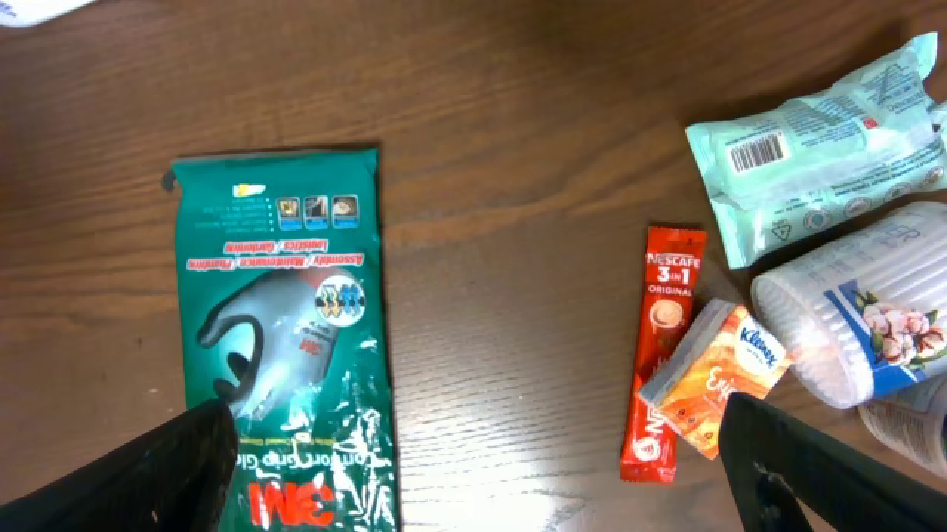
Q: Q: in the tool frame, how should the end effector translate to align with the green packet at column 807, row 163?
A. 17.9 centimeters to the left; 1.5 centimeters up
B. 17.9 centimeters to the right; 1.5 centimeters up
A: B.
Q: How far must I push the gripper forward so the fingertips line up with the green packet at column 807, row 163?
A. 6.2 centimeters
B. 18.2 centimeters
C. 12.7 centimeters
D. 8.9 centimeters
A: B.
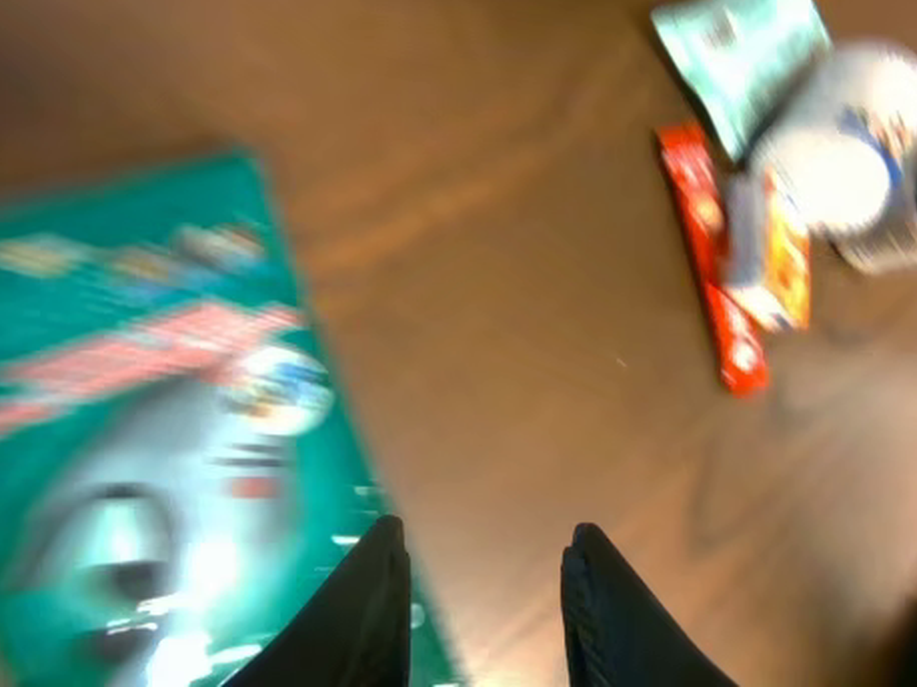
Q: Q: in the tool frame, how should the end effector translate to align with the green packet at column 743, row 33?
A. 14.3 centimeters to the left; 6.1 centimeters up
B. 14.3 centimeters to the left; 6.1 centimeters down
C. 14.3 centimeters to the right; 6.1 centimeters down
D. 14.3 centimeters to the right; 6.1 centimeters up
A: D.
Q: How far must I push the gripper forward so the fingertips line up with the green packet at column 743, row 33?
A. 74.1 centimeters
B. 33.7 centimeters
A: B.
